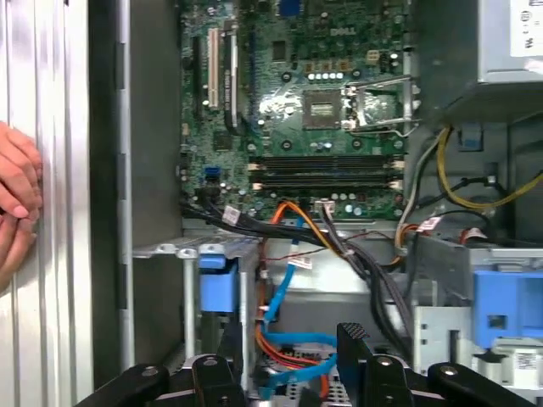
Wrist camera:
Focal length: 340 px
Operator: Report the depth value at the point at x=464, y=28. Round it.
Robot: 0.23 m.
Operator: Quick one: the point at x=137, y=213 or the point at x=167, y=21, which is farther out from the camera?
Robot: The point at x=167, y=21.
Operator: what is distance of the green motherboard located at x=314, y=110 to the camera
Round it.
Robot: 0.36 m.
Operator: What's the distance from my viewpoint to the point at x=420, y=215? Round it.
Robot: 0.36 m.
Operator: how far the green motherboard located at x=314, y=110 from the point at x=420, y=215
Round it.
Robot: 0.16 m.
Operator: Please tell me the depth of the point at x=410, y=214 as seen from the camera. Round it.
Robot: 0.34 m.
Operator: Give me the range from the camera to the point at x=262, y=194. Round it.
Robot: 0.37 m.
